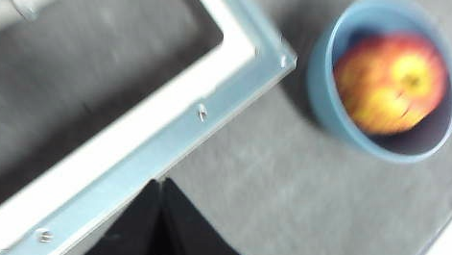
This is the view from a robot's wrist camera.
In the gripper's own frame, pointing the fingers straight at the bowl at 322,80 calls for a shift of 12 centimeters right and 4 centimeters down.
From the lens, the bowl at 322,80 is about 32 centimeters away.
